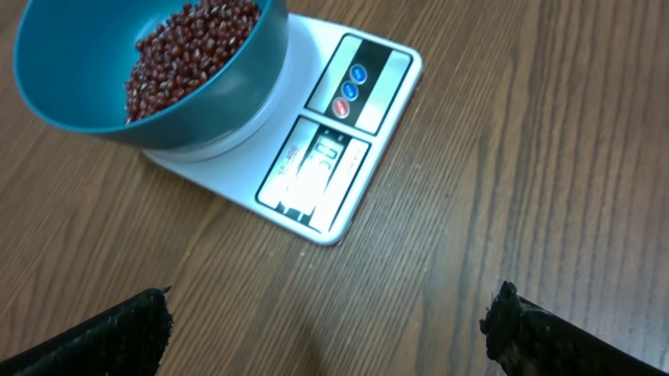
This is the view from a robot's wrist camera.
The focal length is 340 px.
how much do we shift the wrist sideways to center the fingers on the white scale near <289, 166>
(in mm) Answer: It comes to 31 mm to the left.
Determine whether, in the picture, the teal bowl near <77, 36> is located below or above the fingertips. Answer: The teal bowl near <77, 36> appears above the fingertips in the picture.
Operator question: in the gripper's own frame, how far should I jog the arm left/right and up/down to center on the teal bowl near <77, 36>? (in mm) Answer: Move the gripper 178 mm to the left and 65 mm up.
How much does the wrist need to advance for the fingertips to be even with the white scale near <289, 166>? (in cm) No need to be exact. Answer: Roughly 14 cm ahead of the tips.
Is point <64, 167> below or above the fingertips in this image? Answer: In the image, point <64, 167> is above the fingertips.
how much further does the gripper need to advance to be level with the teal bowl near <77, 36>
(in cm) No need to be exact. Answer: 18 cm in the pointing direction.
